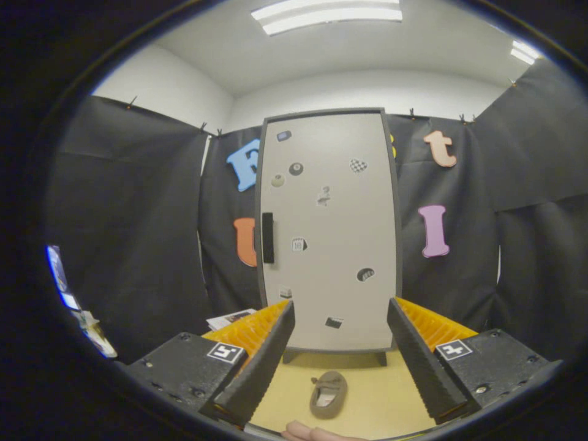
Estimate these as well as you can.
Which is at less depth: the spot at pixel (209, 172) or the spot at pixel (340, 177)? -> the spot at pixel (340, 177)
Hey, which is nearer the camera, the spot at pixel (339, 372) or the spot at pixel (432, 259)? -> the spot at pixel (339, 372)
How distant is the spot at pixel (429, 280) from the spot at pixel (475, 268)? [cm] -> 30.2cm
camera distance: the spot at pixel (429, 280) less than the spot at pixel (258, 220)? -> no
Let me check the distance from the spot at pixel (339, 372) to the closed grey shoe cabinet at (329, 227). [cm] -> 53.9cm
